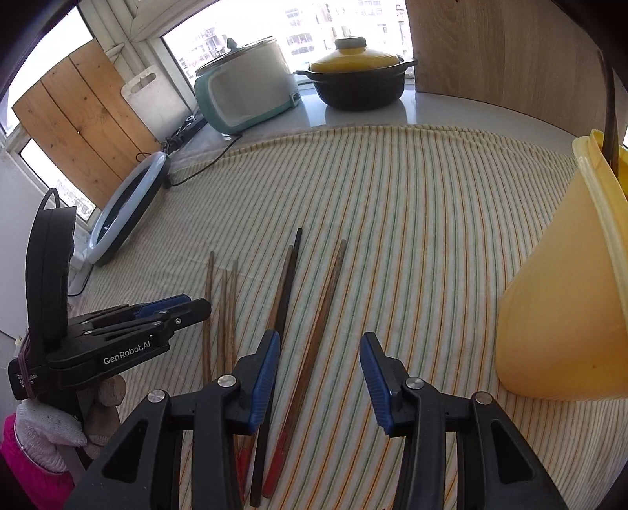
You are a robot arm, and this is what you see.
From the lens, the spot at pixel 331,162 is about 0.259 m away.
From the lens, the spot at pixel 450,245 is about 0.178 m away.
From the lens, the spot at pixel 407,312 is about 0.165 m away.
From the lens, the spot at pixel 126,365 is about 0.096 m away.
From the lens, the spot at pixel 499,186 is about 0.189 m away.
From the lens, the spot at pixel 256,371 is about 0.084 m away.
Between the spot at pixel 450,245 and the spot at pixel 407,312, the distance is 0.069 m.
